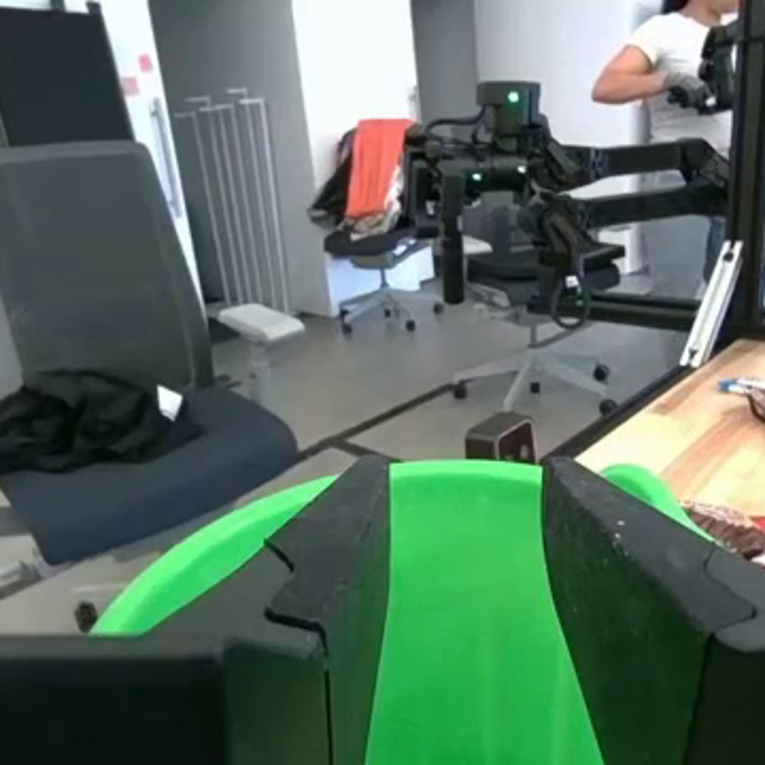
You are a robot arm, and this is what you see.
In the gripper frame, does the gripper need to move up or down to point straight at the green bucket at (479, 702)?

down

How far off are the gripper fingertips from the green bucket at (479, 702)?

16.7 cm

